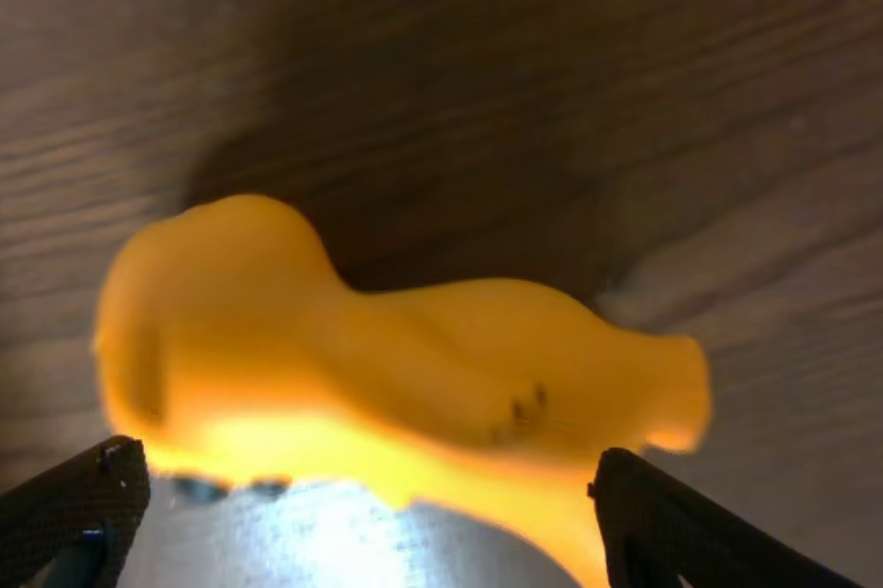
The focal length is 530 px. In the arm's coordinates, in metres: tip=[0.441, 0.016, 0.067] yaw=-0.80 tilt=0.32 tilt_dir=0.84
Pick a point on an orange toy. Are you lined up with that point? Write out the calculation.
Orange toy: pixel (275, 402)
Going straight down, the gripper lands at: (372, 376)
Offset right in the picture ≈ -0.021 m
Offset up in the picture ≈ 0.007 m, ignoring height (the point only appears below the landing spot because of the viewpoint)
Picture right, in the arm's axes = (cos(yaw), sin(yaw)) = (cos(-0.80), sin(-0.80)) = (0.697, -0.717)
Picture up, in the arm's axes = (-sin(yaw), cos(yaw)) = (0.717, 0.697)
Move = offset right · picture right + offset up · picture up = -0.021 · (0.697, -0.717) + 0.007 · (0.717, 0.697) = (-0.010, 0.020) m
Goal = tip + move = (0.441, 0.016) + (-0.010, 0.020) = (0.431, 0.036) m
Distance to move = √((-0.010)² + 0.020²) = 0.022 m
Lined up (within 0.02 m)? 0.022 ≥ 0.02, so no
